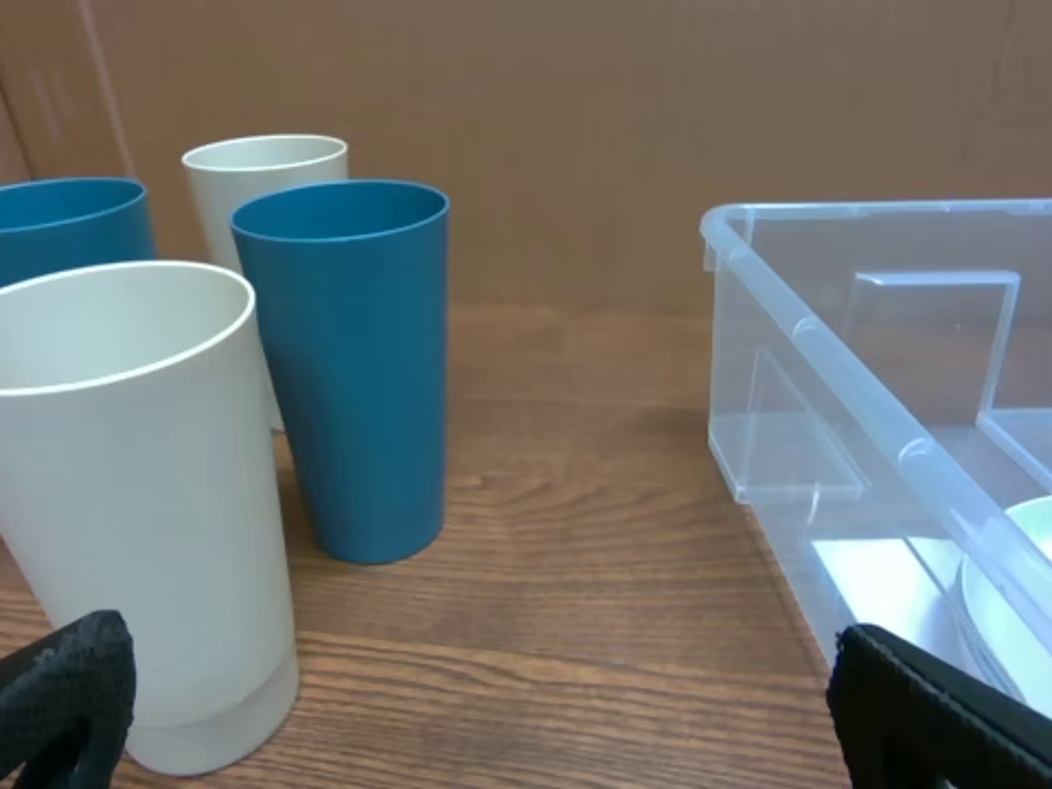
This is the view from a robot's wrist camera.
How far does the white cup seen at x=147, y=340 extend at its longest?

175 millimeters, roughly.

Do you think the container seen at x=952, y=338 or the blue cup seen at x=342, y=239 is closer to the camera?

Going with the blue cup.

